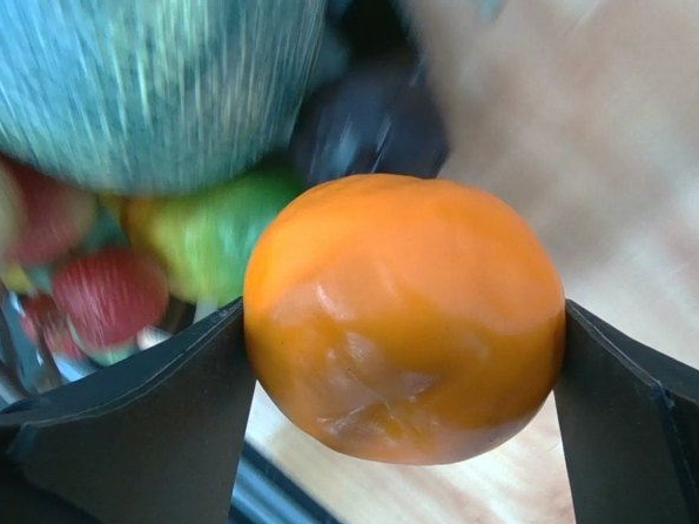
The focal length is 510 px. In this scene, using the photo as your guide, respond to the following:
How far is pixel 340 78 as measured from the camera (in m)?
0.176

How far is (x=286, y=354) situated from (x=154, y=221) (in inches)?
4.37

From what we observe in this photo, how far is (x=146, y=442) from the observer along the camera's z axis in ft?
0.288

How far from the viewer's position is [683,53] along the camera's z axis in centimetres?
18.8

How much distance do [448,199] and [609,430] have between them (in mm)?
59

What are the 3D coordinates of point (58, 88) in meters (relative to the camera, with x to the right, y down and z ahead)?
(-0.075, -0.045, 0.138)

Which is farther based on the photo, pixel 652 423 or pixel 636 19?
pixel 636 19

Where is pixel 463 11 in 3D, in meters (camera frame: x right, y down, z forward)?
(0.048, -0.106, 0.208)

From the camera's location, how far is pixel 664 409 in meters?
0.073

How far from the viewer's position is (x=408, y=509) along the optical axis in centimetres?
30.8

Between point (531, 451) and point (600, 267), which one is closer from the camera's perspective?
point (600, 267)

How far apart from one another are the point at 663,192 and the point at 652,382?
0.162m

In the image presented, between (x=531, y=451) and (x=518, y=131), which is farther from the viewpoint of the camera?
(x=531, y=451)

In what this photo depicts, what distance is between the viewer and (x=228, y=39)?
0.142 m

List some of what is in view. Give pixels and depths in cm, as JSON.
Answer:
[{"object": "melon", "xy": [142, 67], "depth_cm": 13.9}]

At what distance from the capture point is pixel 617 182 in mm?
211

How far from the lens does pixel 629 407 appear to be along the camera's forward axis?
85mm

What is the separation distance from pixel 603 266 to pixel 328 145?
14.2 cm
